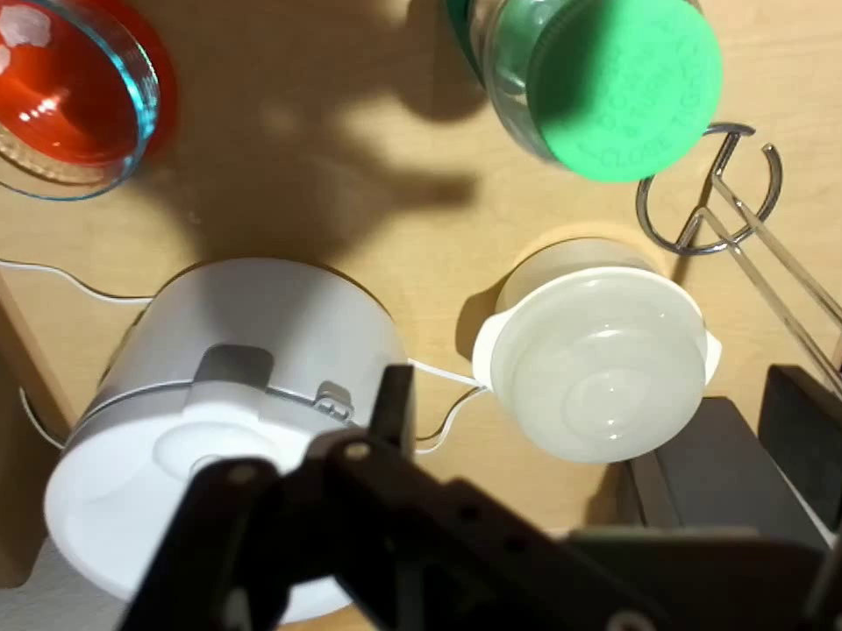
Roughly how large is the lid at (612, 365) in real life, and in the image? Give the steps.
Physical size: about 18.9 cm
Edges: (492, 365), (703, 365)
Size in the image = 703 - 492 = 211 px
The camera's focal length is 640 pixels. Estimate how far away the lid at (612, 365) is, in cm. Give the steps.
Distance from the camera = focal length * physical size / size in the image = 640 * 18.9 / 211 = 57.3 cm
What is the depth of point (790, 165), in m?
0.60
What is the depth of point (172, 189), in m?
0.58
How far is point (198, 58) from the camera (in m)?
0.52
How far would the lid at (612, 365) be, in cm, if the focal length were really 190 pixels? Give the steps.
Distance from the camera = focal length * physical size / size in the image = 190 * 18.9 / 211 = 17.0 cm
